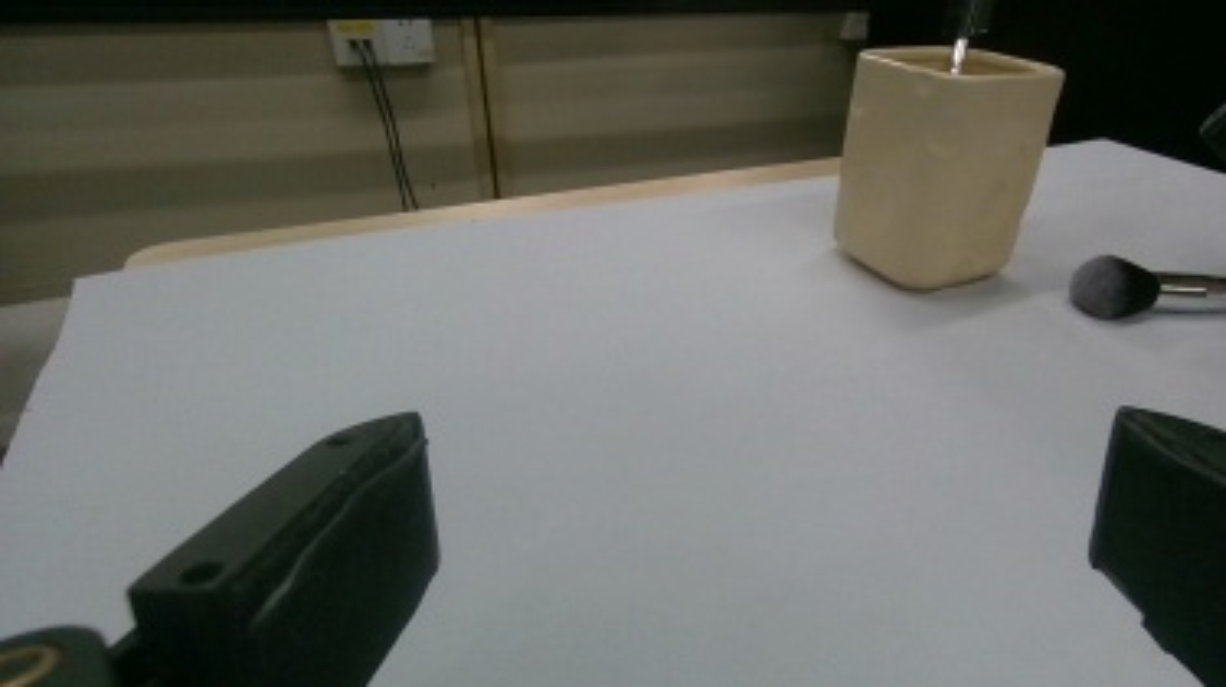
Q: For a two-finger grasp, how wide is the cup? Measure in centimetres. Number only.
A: 10
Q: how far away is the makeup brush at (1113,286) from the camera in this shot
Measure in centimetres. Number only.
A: 35
